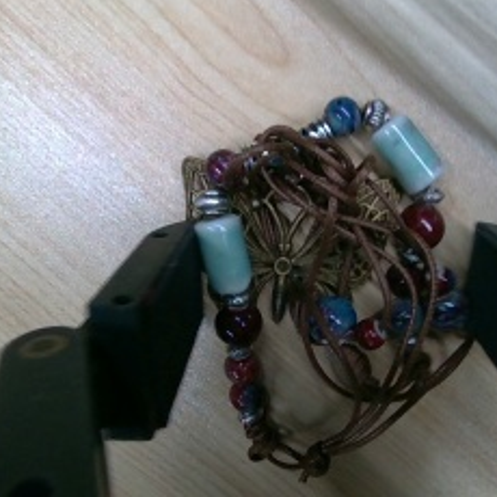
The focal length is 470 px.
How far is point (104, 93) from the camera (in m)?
0.106
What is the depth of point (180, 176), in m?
0.107
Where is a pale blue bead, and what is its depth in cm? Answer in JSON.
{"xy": [409, 154], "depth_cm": 9.5}
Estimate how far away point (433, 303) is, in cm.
9.0
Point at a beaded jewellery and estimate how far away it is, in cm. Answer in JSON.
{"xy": [303, 230], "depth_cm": 10.4}
